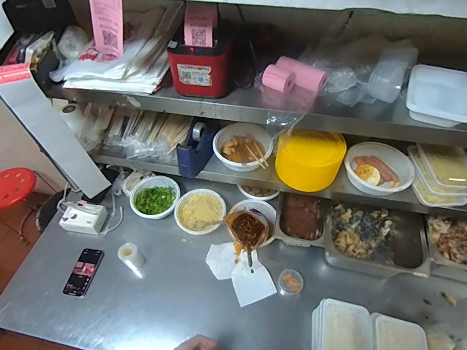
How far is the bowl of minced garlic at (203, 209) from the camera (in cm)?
94.6
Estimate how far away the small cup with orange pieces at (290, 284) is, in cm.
82.3
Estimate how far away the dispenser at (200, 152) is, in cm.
79.9
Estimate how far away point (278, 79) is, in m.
0.579
